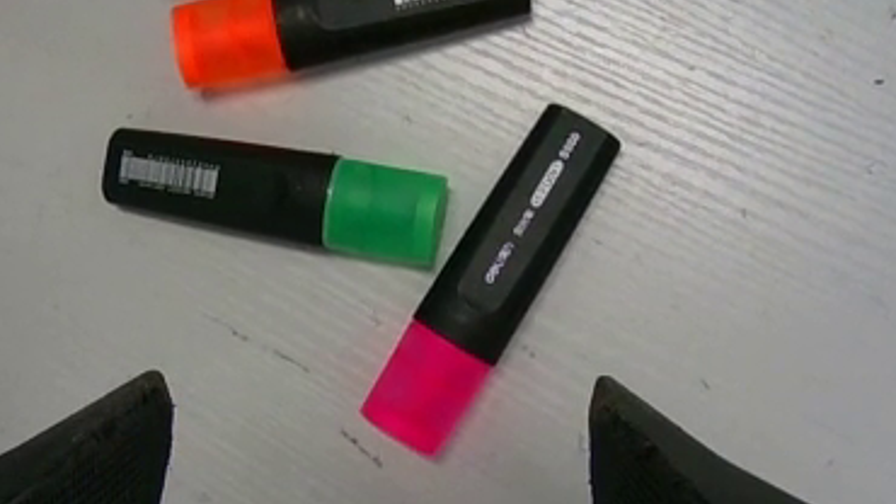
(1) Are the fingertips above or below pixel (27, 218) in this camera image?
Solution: The fingertips appear below pixel (27, 218) in the camera image.
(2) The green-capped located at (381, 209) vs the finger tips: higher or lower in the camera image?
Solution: In the camera image, the green-capped located at (381, 209) appears higher than the finger tips.
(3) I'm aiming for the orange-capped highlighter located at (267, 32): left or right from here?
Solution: Looks like left.
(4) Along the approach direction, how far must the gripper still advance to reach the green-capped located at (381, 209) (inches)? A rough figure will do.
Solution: The green-capped located at (381, 209): 4 in.
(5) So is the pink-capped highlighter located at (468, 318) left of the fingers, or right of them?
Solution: That's right.
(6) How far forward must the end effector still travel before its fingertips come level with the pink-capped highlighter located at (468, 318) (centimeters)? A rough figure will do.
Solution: Still 8 cm.
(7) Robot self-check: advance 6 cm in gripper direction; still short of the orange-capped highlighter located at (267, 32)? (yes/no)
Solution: Yes
